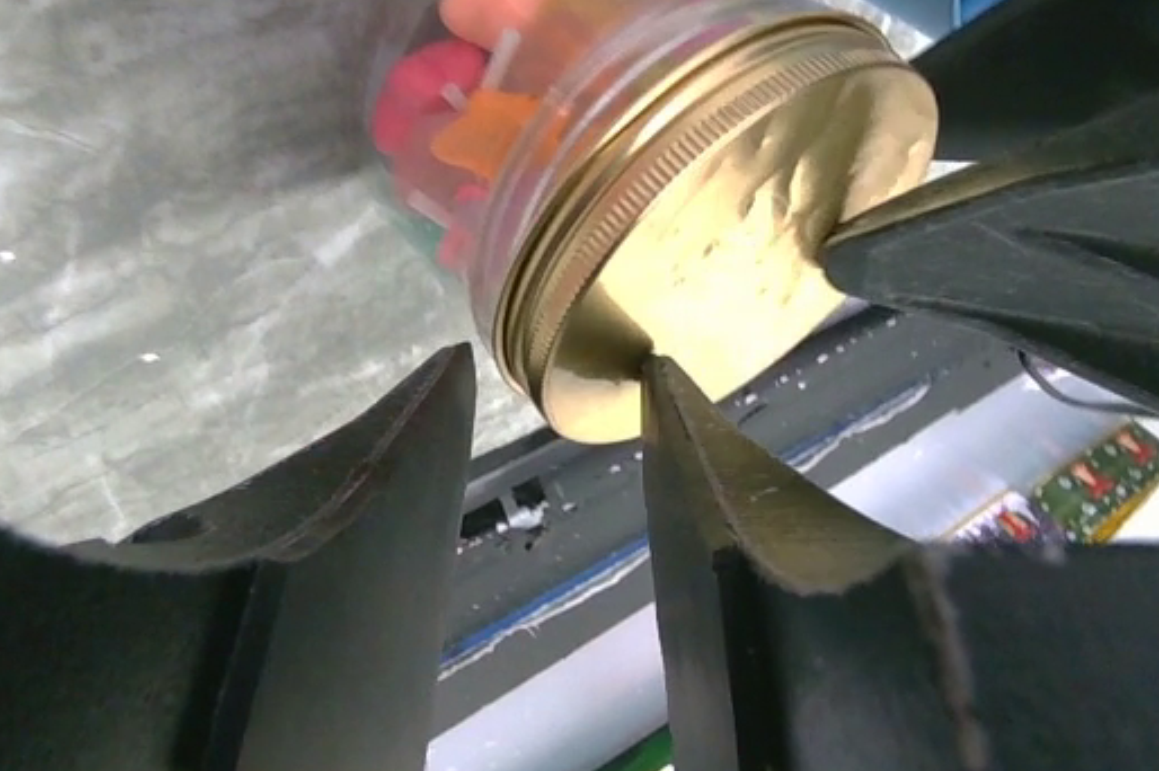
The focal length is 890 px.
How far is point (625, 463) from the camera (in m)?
0.31
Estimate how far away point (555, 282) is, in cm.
12.2
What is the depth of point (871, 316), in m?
0.37
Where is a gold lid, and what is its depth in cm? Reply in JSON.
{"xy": [675, 246], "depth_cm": 12.8}
